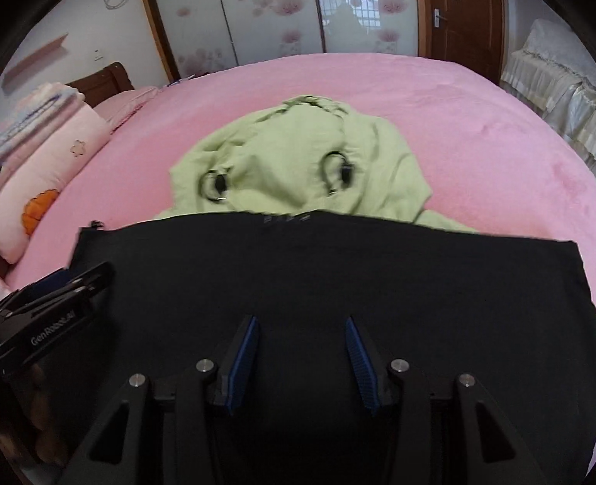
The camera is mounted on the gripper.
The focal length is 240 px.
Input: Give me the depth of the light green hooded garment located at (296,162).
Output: 0.19 m
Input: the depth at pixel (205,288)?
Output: 0.13 m
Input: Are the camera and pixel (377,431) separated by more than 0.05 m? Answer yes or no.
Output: yes
